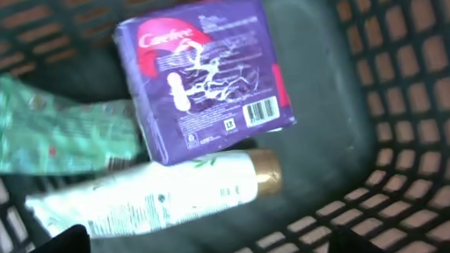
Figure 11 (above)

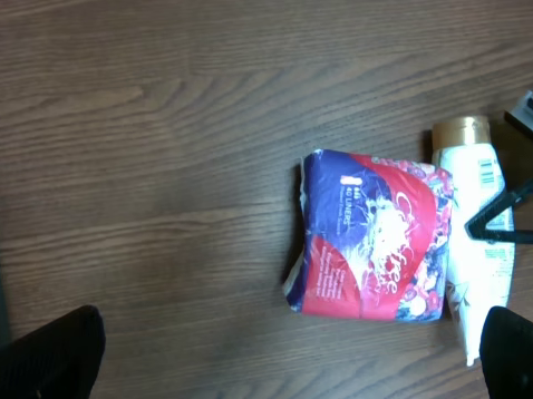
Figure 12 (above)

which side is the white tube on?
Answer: Right.
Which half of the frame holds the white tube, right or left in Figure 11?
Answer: Left.
